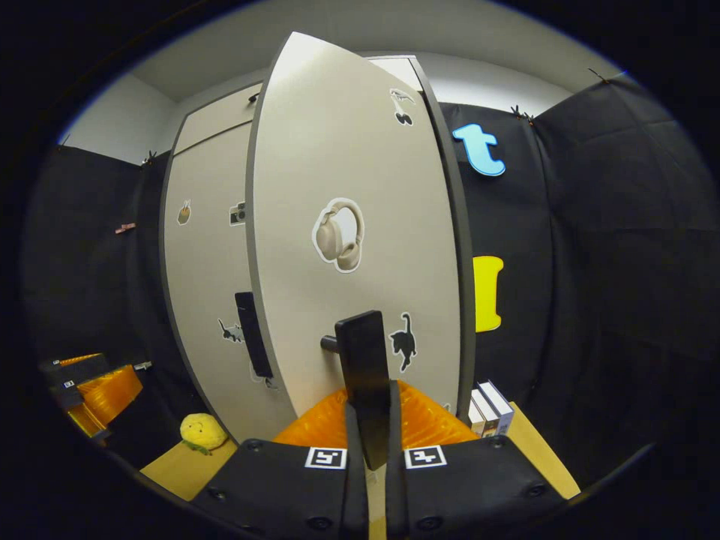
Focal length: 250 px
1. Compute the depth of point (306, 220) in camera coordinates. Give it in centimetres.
Its depth is about 12.0 centimetres.
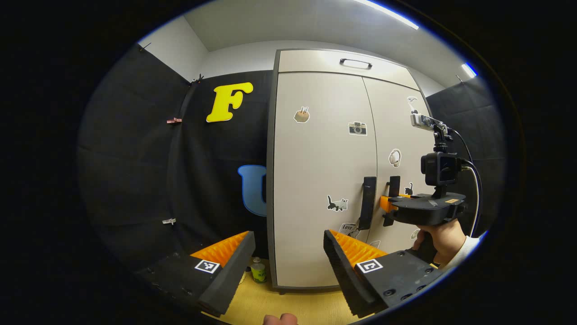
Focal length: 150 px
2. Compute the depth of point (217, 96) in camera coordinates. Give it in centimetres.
Its depth is about 76.3 centimetres.
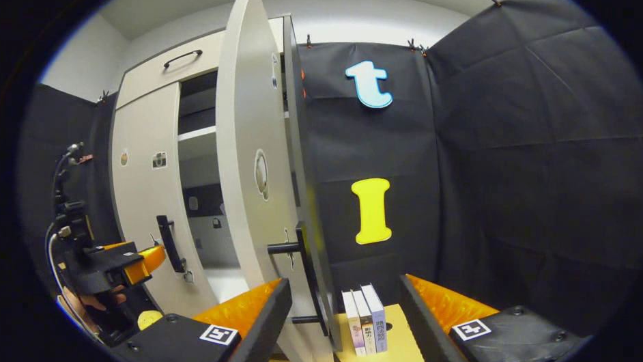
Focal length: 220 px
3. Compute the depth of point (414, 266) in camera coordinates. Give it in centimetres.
Its depth is about 90.6 centimetres.
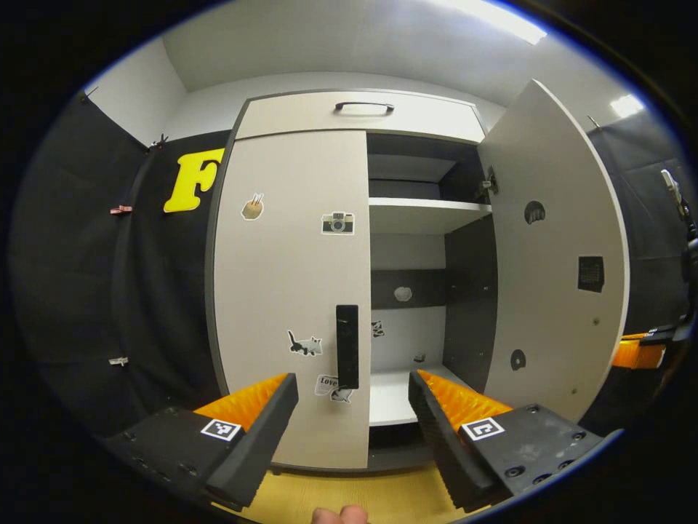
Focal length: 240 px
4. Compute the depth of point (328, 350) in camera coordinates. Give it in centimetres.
Its depth is about 33.4 centimetres.
